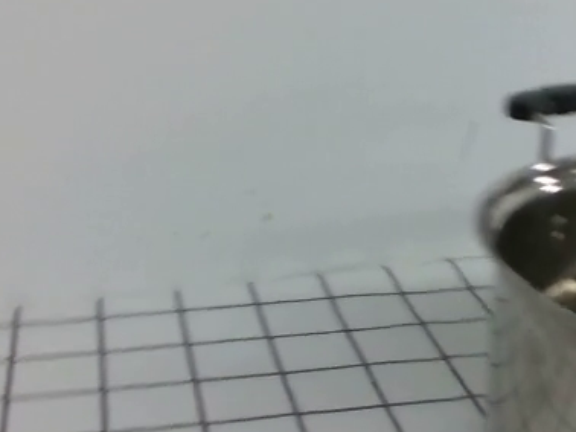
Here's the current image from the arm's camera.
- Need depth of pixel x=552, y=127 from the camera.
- I'd say 63.8 centimeters.
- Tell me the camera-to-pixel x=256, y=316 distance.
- I'd say 58.0 centimeters.
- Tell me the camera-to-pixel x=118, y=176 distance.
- It's 57.0 centimeters away.
